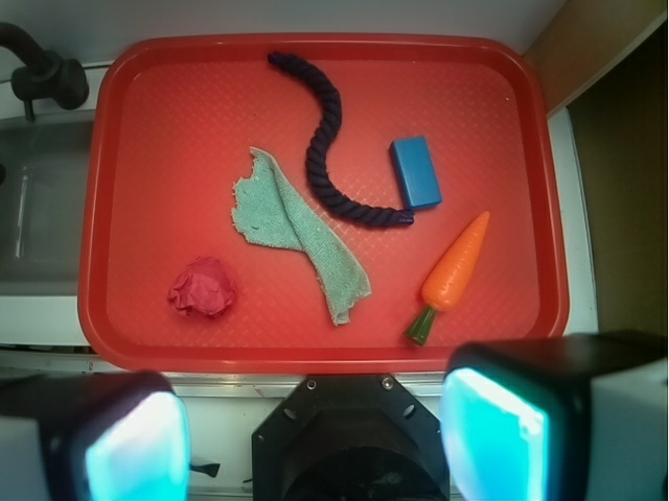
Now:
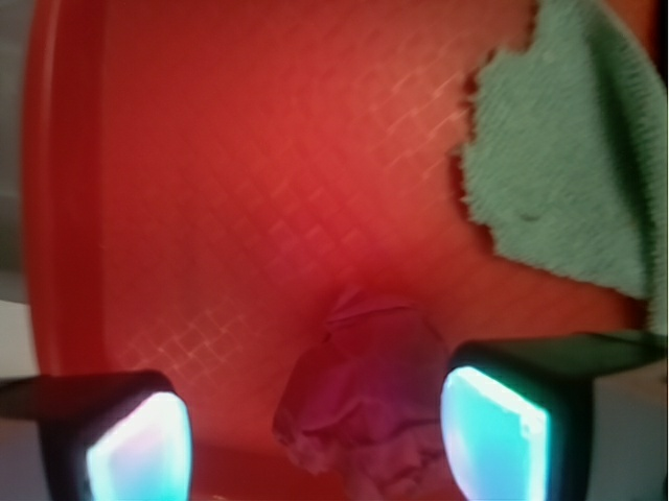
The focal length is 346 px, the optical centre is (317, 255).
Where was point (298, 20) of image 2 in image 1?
[179, 175]
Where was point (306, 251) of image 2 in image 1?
[183, 248]
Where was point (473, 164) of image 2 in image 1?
[234, 213]
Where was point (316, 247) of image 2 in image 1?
[186, 247]
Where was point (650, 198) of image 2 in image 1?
[291, 215]
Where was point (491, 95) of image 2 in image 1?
[239, 192]
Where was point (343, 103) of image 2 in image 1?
[194, 198]
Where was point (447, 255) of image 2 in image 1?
[233, 245]
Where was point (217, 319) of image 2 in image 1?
[148, 280]
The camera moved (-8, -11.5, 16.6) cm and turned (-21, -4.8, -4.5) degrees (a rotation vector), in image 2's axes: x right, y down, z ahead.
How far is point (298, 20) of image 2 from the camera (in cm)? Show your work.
Match in image 1: (179, 175)
Lens distortion: too large to triangulate
Depth by eye ~ 9.1 cm
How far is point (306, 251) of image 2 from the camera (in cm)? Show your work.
Match in image 1: (183, 248)
Lens distortion: small
Corrected for the turn = (183, 248) rotated by (21, 4.8, 4.5) degrees = (212, 106)
Shift in y = 106 - 251 = -145 px
Pixels from centre = 106 - 255 = -149 px
Depth = (focal length * move down - pixels from centre * move ahead) / shift = (346 * (-11.5) - (-149) * 16.6) / (-145) = (-3979 - (-2473.4)) / (-145) = -1505.6 / (-145) = 10.4 cm
